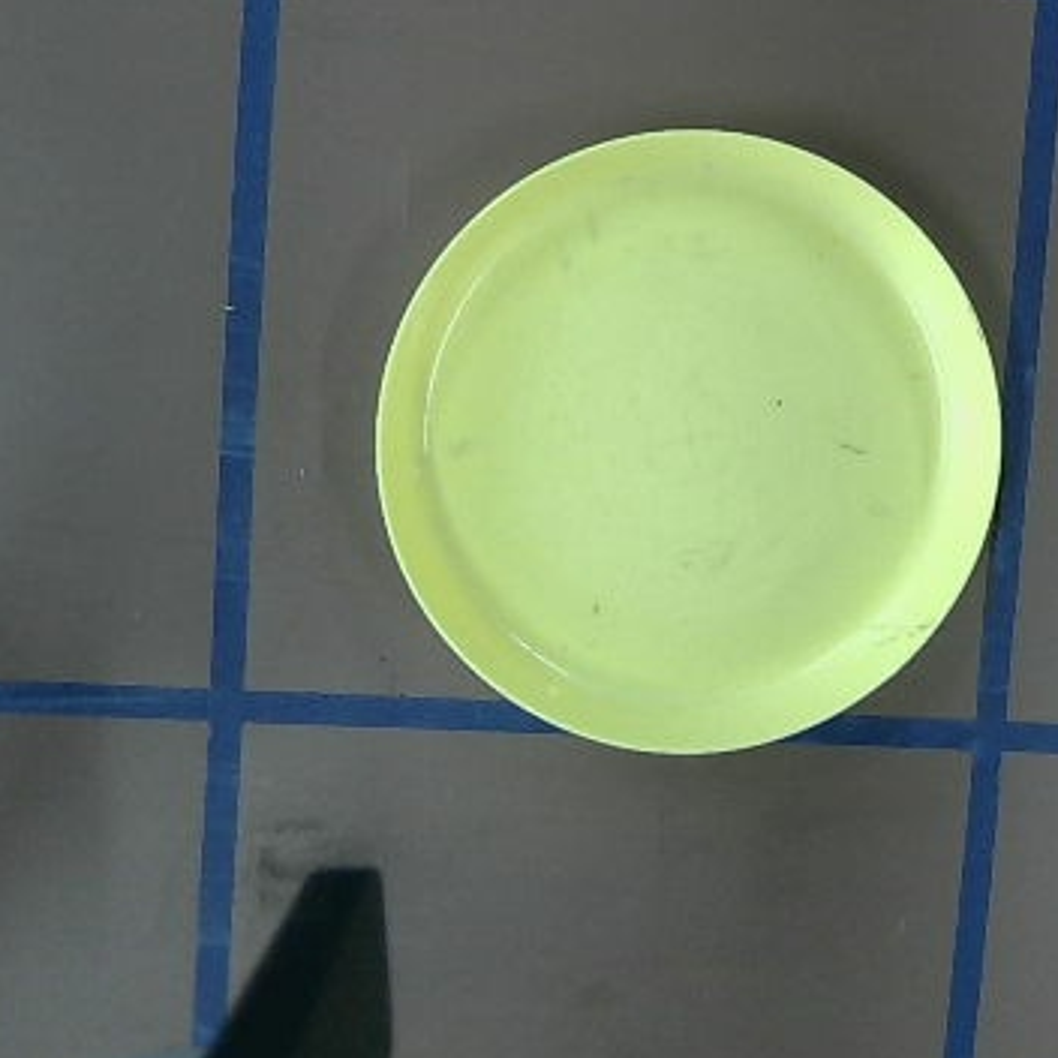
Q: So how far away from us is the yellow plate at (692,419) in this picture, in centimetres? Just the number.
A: 42.4
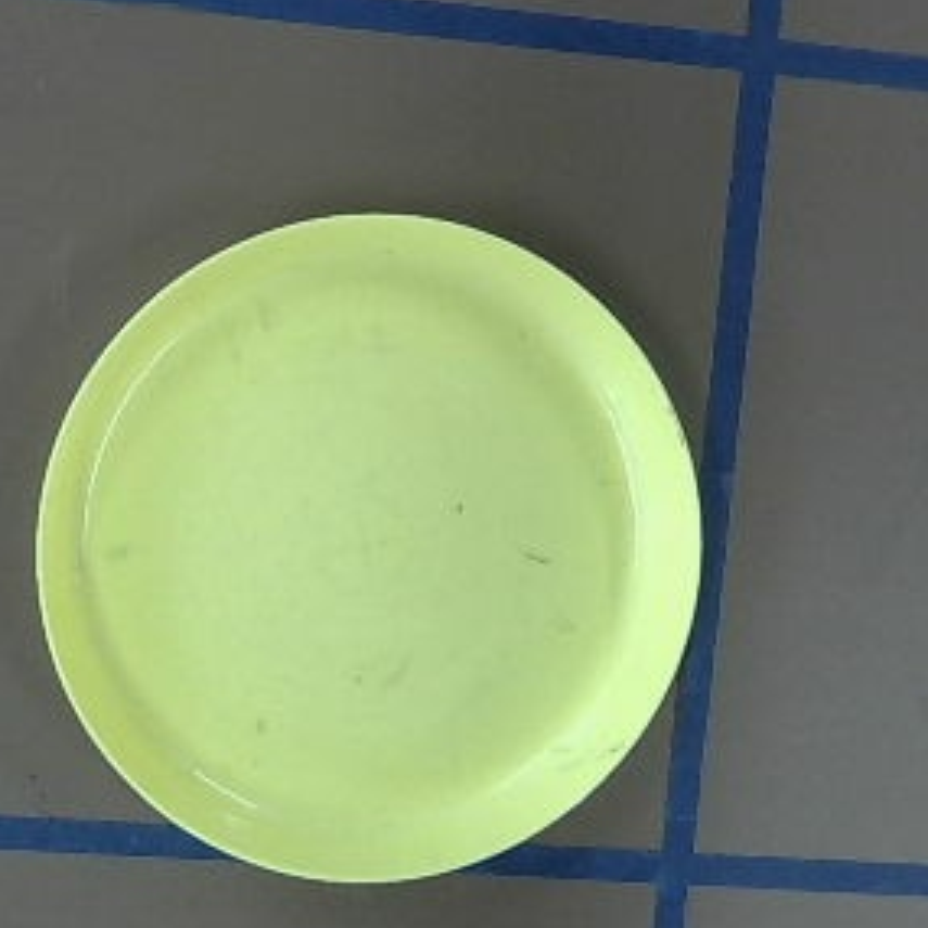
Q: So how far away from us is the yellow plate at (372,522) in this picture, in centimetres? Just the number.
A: 42.8
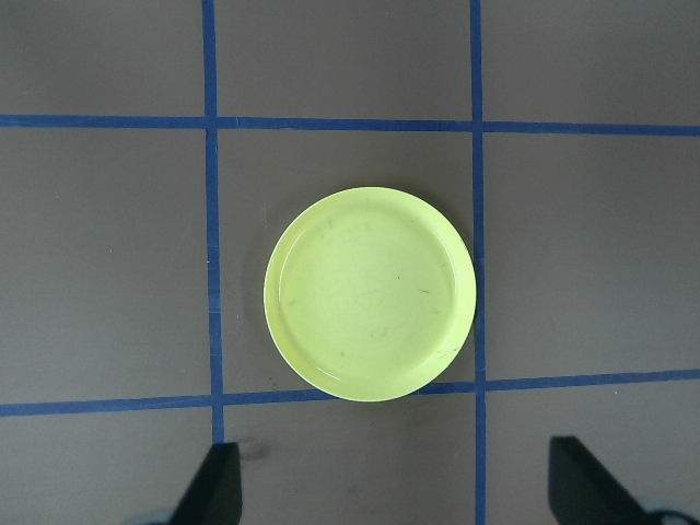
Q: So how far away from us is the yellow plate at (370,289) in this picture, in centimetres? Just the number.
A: 45.0
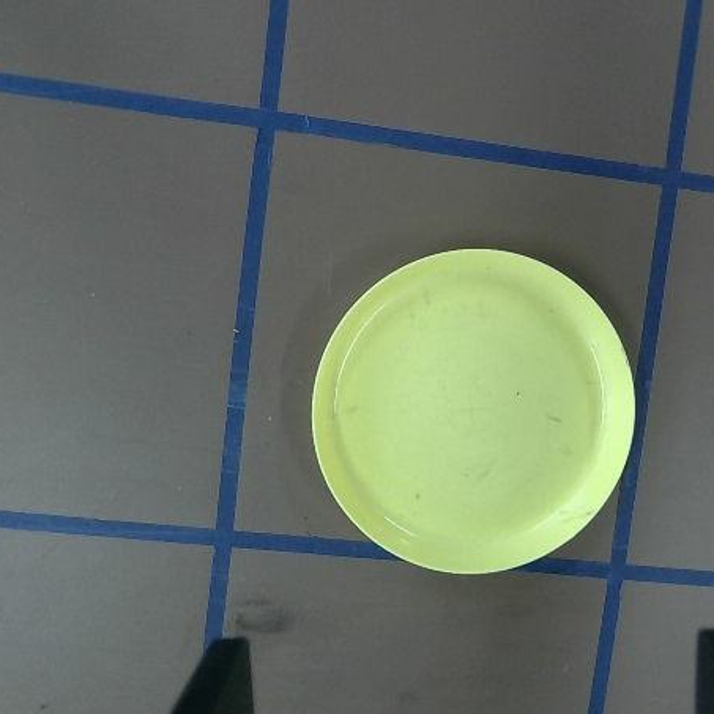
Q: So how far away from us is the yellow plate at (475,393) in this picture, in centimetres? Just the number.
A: 42.6
